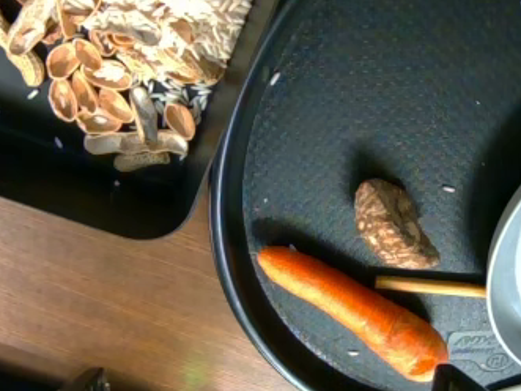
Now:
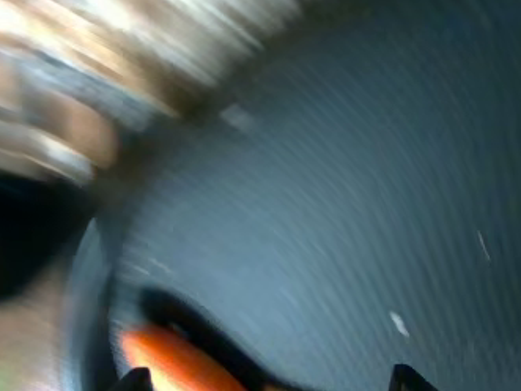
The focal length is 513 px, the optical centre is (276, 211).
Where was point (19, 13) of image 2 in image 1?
[129, 66]
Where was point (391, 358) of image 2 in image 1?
[456, 219]
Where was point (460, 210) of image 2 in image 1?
[440, 79]
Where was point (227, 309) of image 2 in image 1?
[317, 219]
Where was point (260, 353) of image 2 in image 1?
[356, 249]
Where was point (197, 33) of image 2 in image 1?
[220, 34]
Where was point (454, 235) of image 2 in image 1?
[446, 100]
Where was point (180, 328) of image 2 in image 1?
[292, 246]
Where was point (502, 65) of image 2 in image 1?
out of view
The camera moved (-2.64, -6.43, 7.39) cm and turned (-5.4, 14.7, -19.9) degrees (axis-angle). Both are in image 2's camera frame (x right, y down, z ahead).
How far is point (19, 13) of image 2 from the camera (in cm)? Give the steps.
In image 1: (129, 66)
Lens distortion: small
Corrected for the turn = (129, 66) rotated by (5.4, -14.7, 19.9) degrees = (45, -78)
Parallax in y = -78 − 13 = -91 px
Pixels from centre = -78 − 211 = -289 px
Depth = (focal length × move down − pixels from centre × move ahead) / parallax = (513 × (-6.43) − (-289) × 7.39) / (-91) = (-3298.59 − (-2135.71)) / (-91) = -1162.88 / (-91) = 12.8 cm
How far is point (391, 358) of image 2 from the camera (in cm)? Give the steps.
In image 1: (456, 219)
Lens distortion: small
Corrected for the turn = (456, 219) rotated by (5.4, -14.7, 19.9) degrees = (315, 208)
Parallax in y = 208 − 358 = -150 px
Pixels from centre = 208 − 211 = -3 px
Depth = (focal length × move down − pixels from centre × move ahead) / parallax = (513 × (-6.43) − (-3) × 7.39) / (-150) = (-3298.59 − (-22.17)) / (-150) = -3276.42 / (-150) = 21.8 cm
